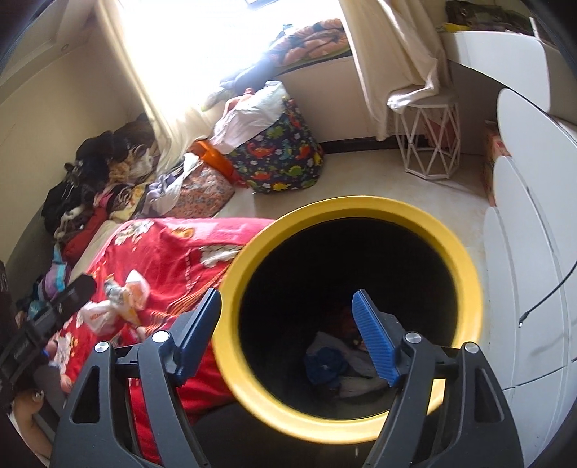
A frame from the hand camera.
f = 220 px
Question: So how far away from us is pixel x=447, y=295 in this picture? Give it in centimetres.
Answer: 18 centimeters

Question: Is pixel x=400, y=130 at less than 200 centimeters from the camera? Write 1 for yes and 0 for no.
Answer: 1

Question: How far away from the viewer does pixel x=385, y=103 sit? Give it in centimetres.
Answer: 88 centimeters

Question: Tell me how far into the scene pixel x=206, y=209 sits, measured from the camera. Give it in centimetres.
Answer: 146 centimeters

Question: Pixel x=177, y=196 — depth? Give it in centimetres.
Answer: 129 centimeters

